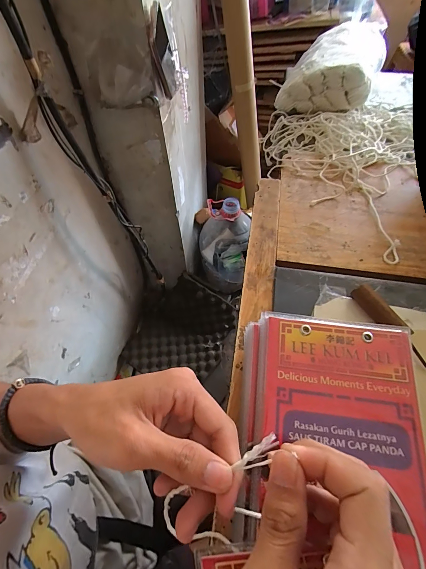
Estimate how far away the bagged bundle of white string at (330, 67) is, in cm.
56.2
